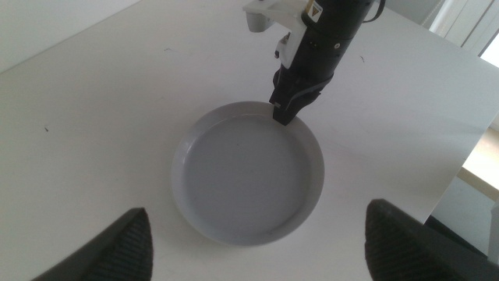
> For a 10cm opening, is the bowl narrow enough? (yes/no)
no
